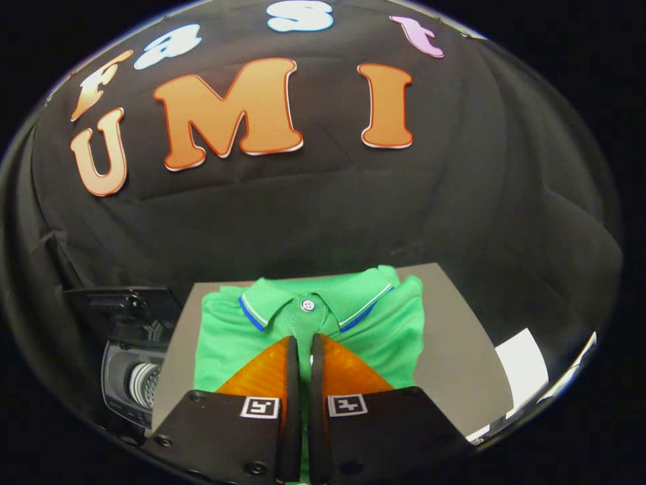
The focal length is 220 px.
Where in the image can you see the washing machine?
(134, 370)

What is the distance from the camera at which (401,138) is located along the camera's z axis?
21.08 inches

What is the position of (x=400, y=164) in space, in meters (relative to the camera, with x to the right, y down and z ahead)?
(0.236, -0.269, 0.584)

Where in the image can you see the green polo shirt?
(339, 323)

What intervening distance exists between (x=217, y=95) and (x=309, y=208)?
1.534 ft

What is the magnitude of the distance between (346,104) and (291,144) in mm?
201

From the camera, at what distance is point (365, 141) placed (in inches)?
20.98

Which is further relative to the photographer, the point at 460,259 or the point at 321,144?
the point at 460,259

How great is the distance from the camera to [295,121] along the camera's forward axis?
0.474 m

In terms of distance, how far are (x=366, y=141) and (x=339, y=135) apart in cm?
7.9

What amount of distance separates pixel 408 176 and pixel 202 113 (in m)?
0.629

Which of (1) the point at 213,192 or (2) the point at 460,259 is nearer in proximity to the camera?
(1) the point at 213,192

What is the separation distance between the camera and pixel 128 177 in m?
0.436

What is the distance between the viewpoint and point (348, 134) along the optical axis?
1.692ft

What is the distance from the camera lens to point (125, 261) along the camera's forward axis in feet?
1.945

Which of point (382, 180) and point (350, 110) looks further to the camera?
point (382, 180)

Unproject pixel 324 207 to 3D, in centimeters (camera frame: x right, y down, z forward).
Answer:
(0.6, -11.7, 63.2)

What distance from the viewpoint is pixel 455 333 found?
23.7 centimetres

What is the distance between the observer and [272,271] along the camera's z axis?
0.716 metres
